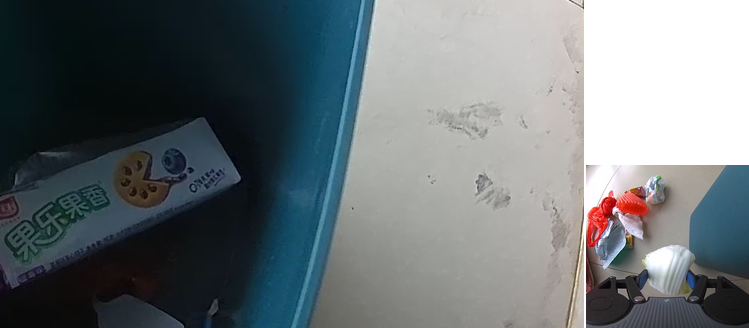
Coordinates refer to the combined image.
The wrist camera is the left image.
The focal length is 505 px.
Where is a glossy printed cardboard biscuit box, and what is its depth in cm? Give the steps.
Pixel: (105, 205)
Endpoints: (89, 159), (124, 238)
Size in the image = √((124 - 89)² + (238 - 159)²) = 86 px
True size ≈ 5.2 cm
Distance = focal length × true size / size in the image = 505 × 5.2 / 86 = 30.5 cm
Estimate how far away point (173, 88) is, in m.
0.318
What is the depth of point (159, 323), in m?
0.333
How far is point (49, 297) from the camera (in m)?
0.325
